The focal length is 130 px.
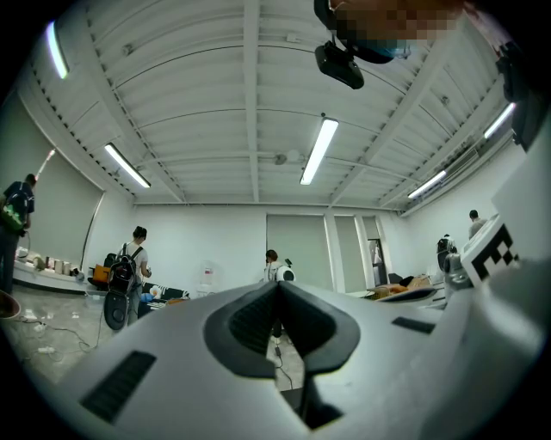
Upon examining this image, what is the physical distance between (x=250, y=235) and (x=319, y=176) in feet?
6.256

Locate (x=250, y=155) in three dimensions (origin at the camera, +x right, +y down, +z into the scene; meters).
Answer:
(-0.346, -0.908, 1.711)

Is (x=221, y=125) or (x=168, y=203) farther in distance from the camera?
(x=168, y=203)

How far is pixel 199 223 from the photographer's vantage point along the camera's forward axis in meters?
2.770

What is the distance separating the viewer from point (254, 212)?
303.7 cm

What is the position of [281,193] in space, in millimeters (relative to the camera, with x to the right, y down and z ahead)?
(151, -588, 2971)

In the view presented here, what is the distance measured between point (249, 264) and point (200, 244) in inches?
45.98

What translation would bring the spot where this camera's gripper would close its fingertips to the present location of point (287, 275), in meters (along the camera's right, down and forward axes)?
(0.159, 0.756, 1.651)

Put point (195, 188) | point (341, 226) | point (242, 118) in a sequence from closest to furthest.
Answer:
point (242, 118) → point (195, 188) → point (341, 226)

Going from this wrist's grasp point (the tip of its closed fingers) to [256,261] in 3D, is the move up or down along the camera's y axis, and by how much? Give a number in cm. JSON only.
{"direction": "down", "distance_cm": 83.3}

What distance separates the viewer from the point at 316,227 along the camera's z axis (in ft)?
10.323

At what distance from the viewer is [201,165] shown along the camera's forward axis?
2035 millimetres

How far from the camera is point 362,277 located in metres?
2.748

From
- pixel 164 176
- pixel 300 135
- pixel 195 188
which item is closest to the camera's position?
pixel 300 135

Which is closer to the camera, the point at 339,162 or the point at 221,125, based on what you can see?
the point at 221,125

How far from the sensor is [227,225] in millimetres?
2830

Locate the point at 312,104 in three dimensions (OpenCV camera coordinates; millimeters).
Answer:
(435, -1336, 1184)

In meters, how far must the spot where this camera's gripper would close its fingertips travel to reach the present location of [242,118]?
1.844

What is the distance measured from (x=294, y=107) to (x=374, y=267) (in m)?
4.110

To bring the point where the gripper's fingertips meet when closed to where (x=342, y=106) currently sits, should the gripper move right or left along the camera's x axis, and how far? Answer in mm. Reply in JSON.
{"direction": "right", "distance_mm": 795}

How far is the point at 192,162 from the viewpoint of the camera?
1.947m

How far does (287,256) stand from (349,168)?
2.203m

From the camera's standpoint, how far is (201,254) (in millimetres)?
2497

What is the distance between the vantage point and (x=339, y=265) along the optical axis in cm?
270.0

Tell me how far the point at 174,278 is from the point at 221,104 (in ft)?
10.527

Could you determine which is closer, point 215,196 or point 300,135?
point 300,135

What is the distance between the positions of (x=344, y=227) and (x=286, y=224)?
159.8cm
